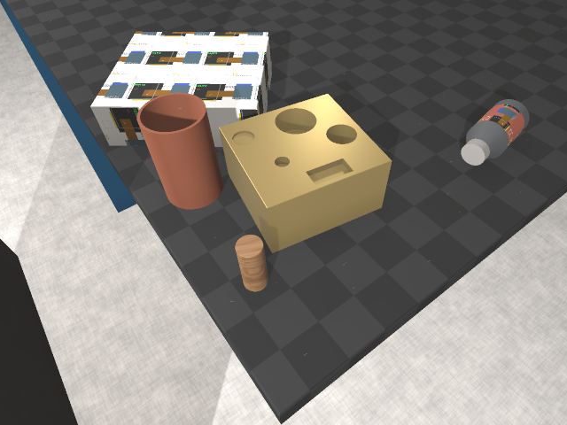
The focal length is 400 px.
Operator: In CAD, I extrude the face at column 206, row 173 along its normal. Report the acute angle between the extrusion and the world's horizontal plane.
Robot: roughly 0 deg
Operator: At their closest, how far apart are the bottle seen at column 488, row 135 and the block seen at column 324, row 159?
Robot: roughly 5.0 inches
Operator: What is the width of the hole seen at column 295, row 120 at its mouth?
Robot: roughly 1.9 inches
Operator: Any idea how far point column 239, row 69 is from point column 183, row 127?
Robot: roughly 5.4 inches
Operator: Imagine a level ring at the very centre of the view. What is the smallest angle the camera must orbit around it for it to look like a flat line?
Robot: roughly 50 deg
